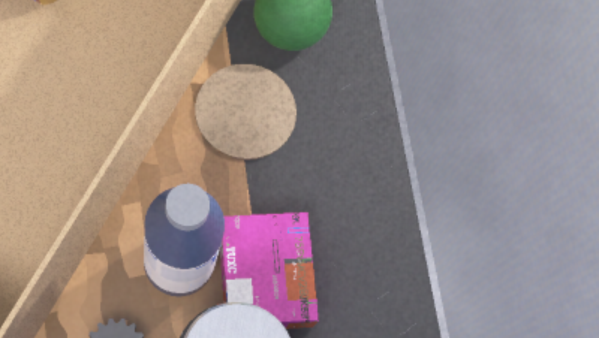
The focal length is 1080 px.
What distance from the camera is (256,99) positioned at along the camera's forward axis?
94.1 cm

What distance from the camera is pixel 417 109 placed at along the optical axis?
166.7 cm

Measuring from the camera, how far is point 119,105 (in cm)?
92.2

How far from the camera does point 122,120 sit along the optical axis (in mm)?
918

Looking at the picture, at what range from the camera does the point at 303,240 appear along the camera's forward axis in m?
0.879

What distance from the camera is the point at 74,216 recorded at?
767 mm

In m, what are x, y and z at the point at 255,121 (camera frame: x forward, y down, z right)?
(0.934, -0.041, -0.038)

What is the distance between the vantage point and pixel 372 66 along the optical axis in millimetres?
972

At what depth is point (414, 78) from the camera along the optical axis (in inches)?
65.55

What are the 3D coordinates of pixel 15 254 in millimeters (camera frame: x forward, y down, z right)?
(869, 71, -232)
